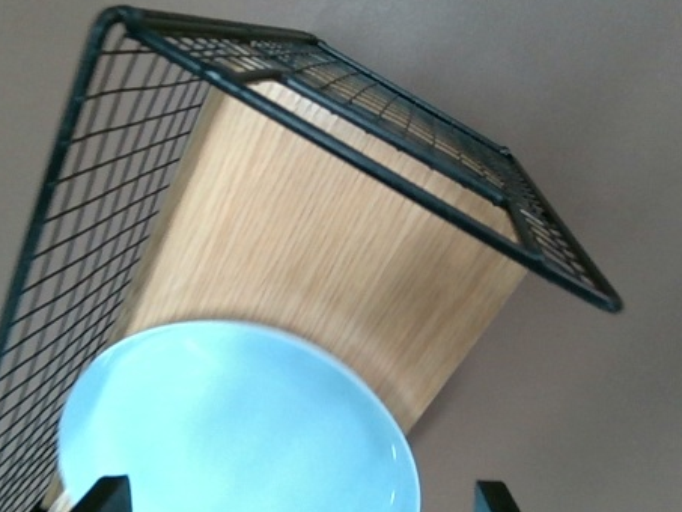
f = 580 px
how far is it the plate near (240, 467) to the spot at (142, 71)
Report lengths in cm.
27.2 centimeters
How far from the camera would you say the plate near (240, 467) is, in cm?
30.0 centimeters
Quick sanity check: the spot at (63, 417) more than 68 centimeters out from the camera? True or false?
false
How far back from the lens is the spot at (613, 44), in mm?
357 millimeters
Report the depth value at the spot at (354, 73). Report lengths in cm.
36.2 centimeters
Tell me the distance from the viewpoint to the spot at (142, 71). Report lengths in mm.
405 millimeters
